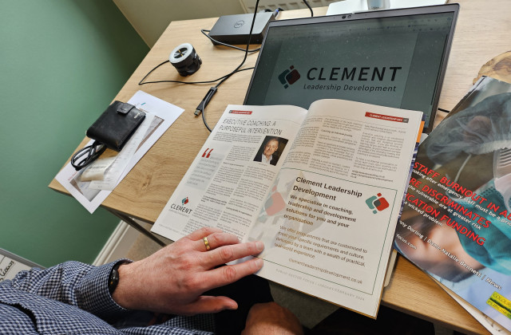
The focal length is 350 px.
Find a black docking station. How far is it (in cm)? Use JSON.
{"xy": [240, 28], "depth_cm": 94.7}
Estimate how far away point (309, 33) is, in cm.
75.0
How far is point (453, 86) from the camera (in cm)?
68.3
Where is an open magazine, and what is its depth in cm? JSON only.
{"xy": [305, 193], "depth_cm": 56.7}
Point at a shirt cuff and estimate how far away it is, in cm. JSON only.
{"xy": [101, 293], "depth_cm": 62.3}
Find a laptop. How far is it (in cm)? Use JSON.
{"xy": [358, 59], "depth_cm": 68.4}
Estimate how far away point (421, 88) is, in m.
0.612
